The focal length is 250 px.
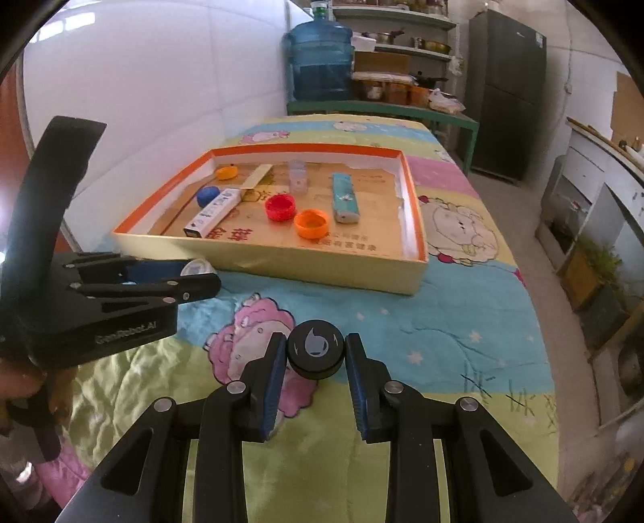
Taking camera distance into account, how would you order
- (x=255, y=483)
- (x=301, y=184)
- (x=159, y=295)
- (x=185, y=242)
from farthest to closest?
(x=301, y=184), (x=185, y=242), (x=159, y=295), (x=255, y=483)

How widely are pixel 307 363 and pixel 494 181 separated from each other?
2.186 m

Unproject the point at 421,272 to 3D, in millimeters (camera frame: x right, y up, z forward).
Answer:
(68, 2, 153)

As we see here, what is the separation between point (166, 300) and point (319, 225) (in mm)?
151

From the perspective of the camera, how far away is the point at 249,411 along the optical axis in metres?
0.068

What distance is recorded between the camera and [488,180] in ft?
5.107

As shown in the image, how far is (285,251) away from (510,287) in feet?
0.634

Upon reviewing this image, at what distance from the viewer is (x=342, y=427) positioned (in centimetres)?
11.4

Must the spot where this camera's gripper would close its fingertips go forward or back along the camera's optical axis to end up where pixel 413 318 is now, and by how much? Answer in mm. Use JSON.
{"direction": "forward", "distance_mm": 29}

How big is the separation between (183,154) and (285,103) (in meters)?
0.658

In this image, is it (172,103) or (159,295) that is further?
(172,103)

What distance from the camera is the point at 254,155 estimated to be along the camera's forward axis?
34.3cm

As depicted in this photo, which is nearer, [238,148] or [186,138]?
[238,148]

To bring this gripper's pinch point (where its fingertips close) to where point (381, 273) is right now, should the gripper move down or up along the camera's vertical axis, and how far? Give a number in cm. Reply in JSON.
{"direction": "up", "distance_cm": 3.8}

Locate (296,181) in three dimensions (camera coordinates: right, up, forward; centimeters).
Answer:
(-2.1, 9.9, 24.8)

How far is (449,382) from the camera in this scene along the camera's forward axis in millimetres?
125

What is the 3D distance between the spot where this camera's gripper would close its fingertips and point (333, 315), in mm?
37

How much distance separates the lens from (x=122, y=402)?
116 millimetres

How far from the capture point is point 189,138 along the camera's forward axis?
40.1 centimetres

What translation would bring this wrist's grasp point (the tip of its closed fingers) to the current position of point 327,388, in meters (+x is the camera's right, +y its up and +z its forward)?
(0.005, -0.027, 0.000)

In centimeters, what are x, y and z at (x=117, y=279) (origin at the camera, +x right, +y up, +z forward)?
(-15.0, -0.3, 14.2)

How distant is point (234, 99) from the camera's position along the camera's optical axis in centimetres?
51.1

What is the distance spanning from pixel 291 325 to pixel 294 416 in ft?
0.196

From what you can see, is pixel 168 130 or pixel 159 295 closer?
pixel 159 295

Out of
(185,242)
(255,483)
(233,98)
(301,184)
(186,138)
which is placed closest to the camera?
(255,483)

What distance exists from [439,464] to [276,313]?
0.139m

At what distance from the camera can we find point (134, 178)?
11.69 inches
